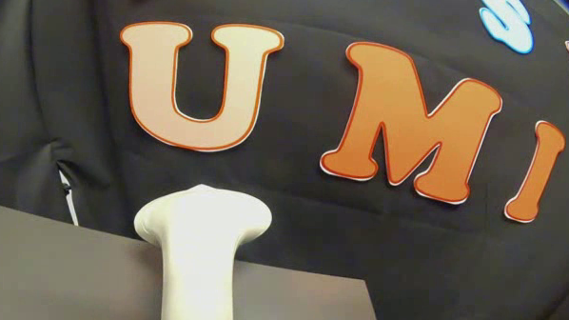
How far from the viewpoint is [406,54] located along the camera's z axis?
1.898 feet

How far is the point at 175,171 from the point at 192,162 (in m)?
0.052

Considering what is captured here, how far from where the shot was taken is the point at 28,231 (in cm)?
22.7

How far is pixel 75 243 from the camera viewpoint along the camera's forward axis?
23.4 centimetres

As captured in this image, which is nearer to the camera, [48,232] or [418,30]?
[48,232]

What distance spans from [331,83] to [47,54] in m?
0.615

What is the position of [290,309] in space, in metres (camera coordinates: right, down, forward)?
(0.011, 0.131, 0.219)

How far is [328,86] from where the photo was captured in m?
0.614

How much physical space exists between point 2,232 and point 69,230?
0.262 feet

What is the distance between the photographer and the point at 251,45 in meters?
0.584

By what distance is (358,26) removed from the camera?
56.9 cm

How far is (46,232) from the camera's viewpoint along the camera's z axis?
0.236 m

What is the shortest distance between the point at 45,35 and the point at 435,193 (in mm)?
967

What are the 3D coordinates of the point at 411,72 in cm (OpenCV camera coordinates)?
(27.4, -21.4, 58.8)

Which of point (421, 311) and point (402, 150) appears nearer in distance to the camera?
point (402, 150)

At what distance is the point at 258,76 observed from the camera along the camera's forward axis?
60.8 centimetres

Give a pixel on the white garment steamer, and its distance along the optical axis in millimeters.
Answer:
(196,319), 110 millimeters

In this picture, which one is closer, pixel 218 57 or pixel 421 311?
pixel 218 57
